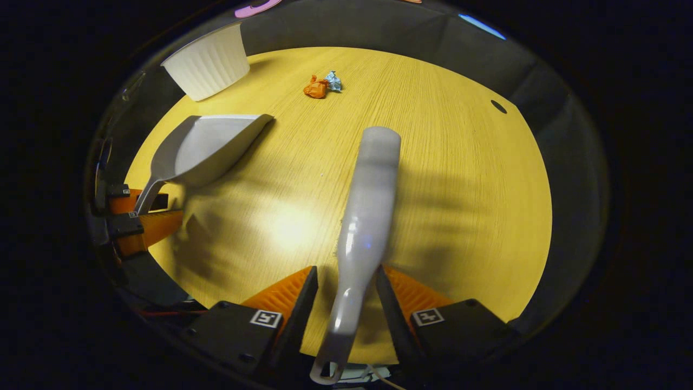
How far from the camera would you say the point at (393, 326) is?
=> About 7.7cm.
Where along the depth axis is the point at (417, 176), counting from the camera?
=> About 18.7cm.
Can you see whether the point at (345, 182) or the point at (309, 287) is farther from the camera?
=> The point at (345, 182) is the farther one.
